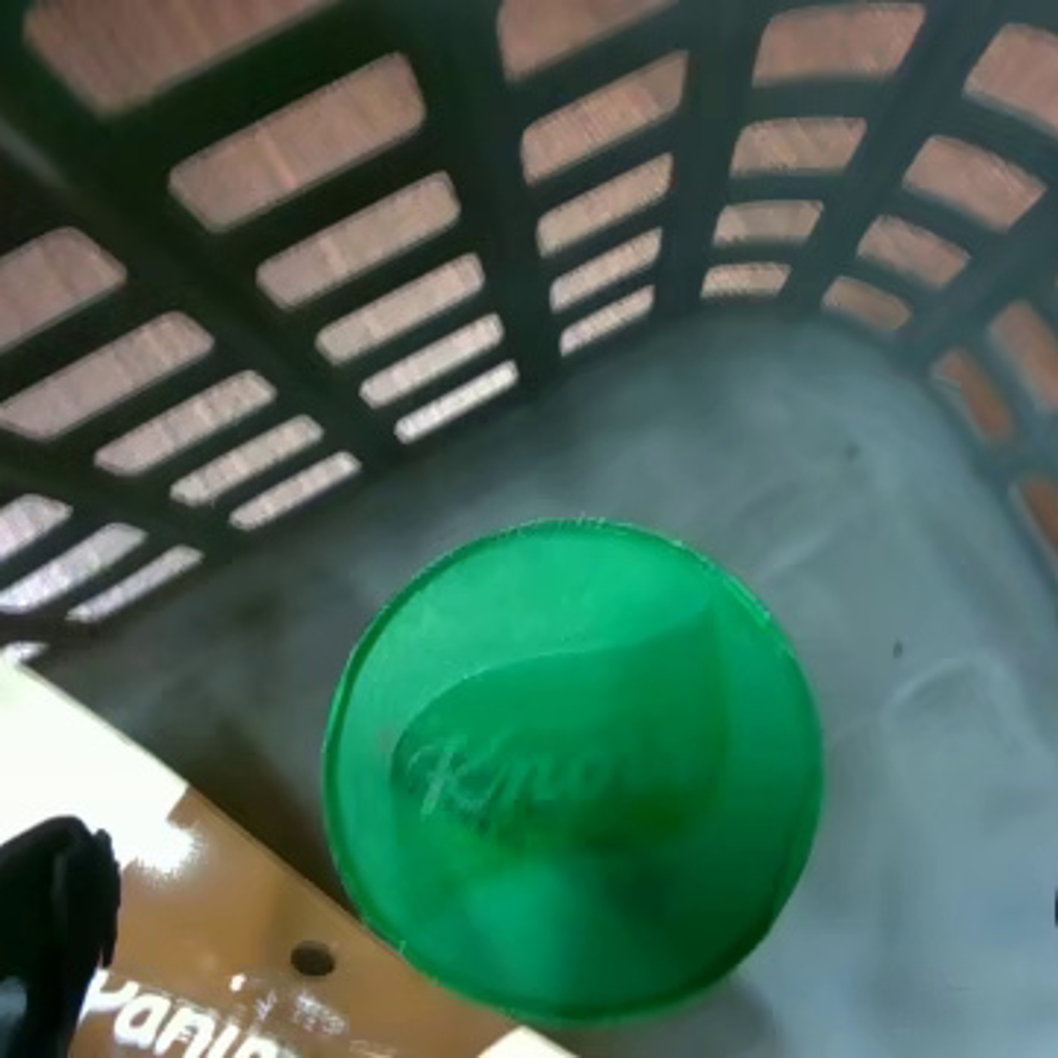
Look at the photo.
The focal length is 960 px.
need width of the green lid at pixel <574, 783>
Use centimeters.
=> 6.4 centimeters
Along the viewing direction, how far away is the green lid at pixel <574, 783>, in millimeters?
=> 123 millimeters
